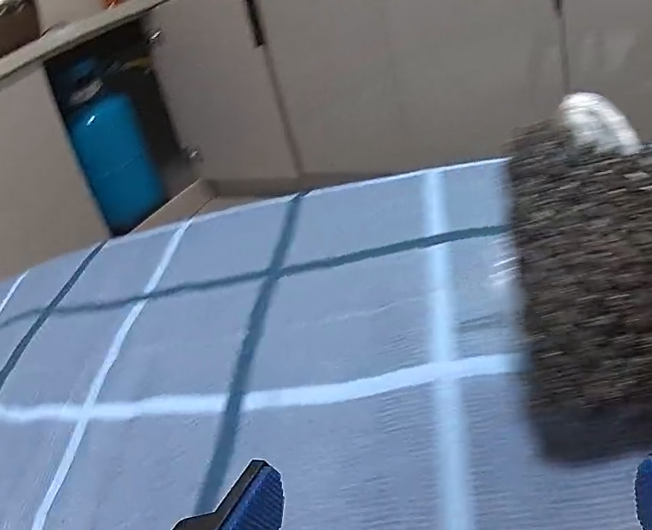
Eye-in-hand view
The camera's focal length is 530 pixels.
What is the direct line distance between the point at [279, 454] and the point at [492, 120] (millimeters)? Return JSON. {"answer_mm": 1131}
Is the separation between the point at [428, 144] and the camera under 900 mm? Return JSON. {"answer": false}
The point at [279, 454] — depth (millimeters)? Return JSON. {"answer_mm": 216}
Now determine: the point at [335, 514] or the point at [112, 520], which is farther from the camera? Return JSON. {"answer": "point at [112, 520]"}
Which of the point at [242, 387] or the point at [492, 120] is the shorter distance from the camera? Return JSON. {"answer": "point at [242, 387]"}
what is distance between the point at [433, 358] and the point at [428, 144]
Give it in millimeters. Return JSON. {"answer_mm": 1164}
